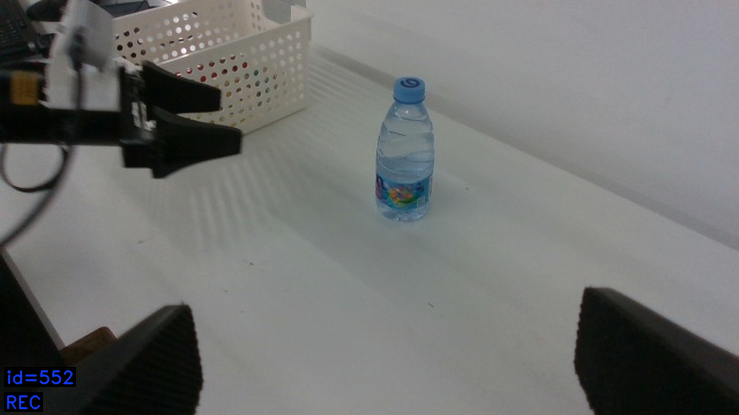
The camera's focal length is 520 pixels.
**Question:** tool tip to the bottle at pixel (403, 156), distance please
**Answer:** 445 millimeters

